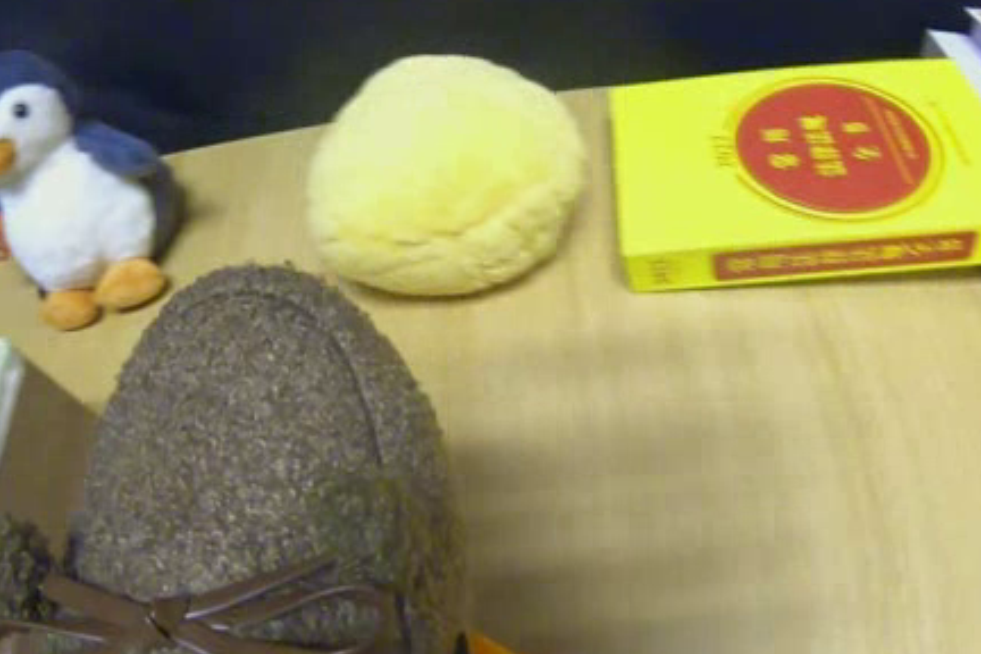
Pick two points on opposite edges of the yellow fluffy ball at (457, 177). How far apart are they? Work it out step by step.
Physical span: about 15.7 cm
Edge pixels: (305, 177), (589, 177)
Apparent span = 589 - 305 = 284 px
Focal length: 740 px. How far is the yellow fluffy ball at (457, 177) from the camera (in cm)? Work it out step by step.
Depth = focal length * physical span / apparent span = 740 * 15.7 / 284 = 40.9 cm
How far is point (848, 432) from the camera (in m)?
0.336
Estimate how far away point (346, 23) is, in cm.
60.6
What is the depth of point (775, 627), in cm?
29.4
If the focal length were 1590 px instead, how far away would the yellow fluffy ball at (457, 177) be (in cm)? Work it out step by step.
Depth = focal length * physical span / apparent span = 1590 * 15.7 / 284 = 87.9 cm
